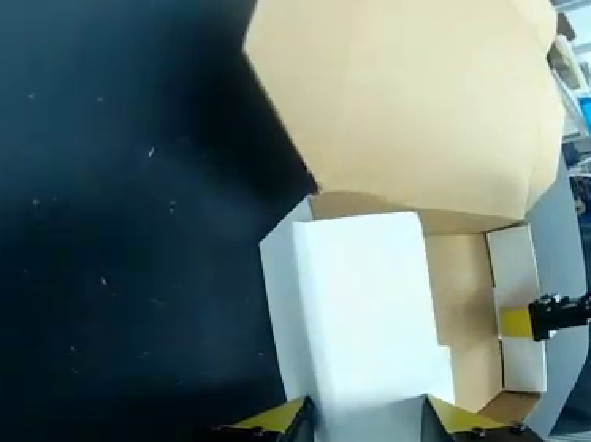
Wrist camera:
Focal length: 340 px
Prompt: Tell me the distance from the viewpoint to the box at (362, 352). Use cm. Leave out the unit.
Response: 9.7

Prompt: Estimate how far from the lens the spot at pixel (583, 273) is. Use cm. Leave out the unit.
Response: 47.0

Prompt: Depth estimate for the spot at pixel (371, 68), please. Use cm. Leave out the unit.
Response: 10.1

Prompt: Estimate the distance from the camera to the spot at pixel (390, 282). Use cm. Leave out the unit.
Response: 10.4

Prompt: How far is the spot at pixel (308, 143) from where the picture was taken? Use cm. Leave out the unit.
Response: 9.9

